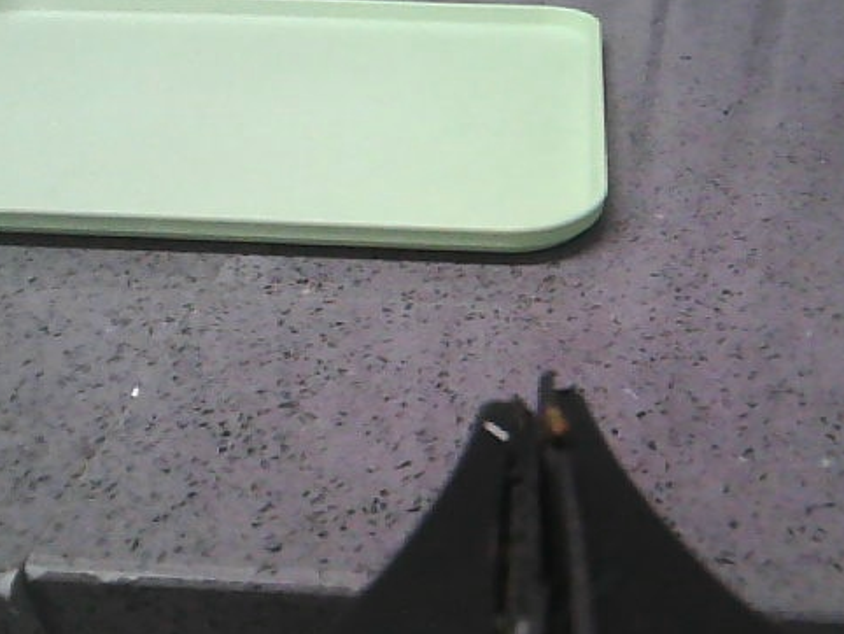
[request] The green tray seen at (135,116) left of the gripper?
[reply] Yes.
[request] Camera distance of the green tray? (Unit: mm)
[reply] 385 mm.
